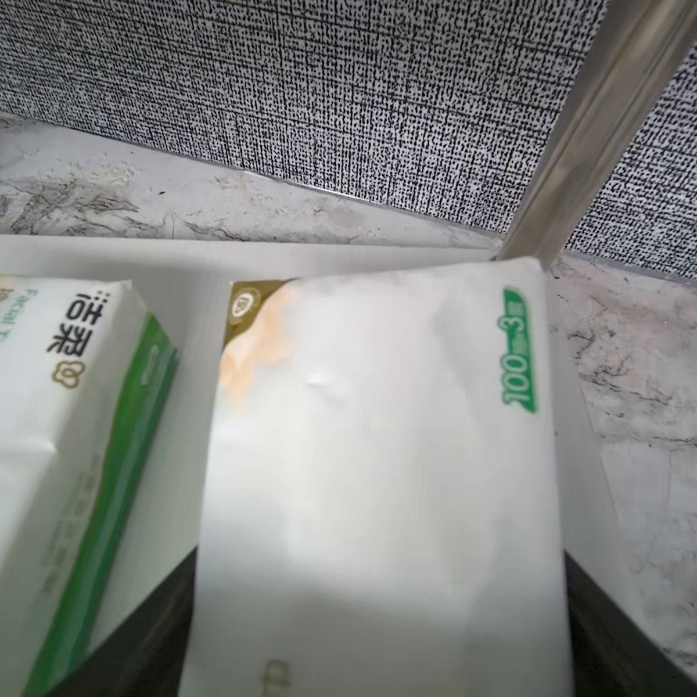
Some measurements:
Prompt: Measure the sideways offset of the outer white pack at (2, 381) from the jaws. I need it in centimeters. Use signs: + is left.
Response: 10.5

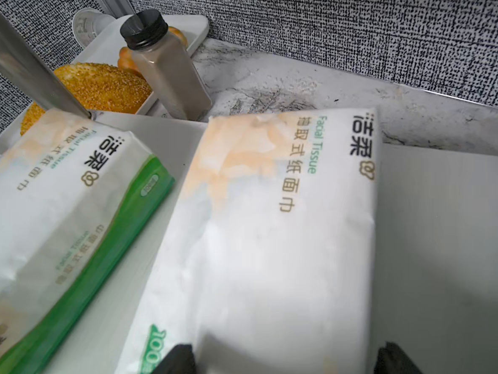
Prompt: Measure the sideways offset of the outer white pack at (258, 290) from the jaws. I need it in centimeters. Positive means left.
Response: 0.9

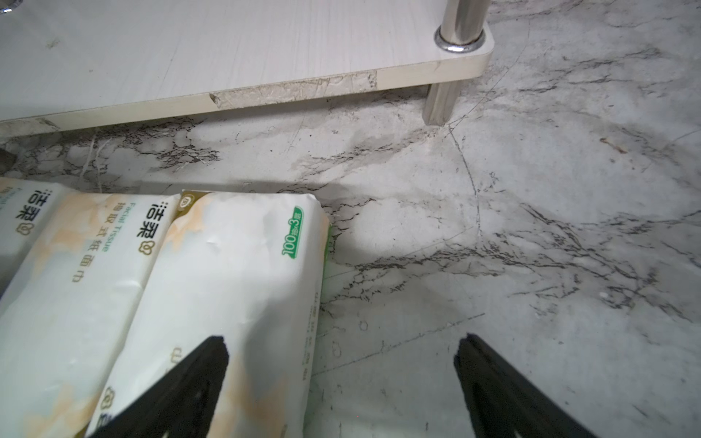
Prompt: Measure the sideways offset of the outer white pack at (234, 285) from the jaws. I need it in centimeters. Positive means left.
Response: 5.3

